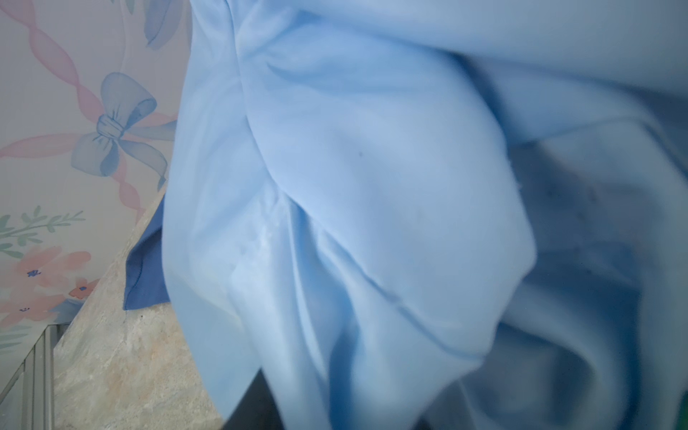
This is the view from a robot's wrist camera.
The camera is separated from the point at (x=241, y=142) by 7.7 cm.
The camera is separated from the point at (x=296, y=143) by 6.3 cm.
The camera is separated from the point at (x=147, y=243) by 31.4 cm.
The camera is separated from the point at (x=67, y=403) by 31.4 cm.
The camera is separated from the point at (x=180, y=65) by 36.6 cm.
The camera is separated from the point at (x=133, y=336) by 29.3 cm.
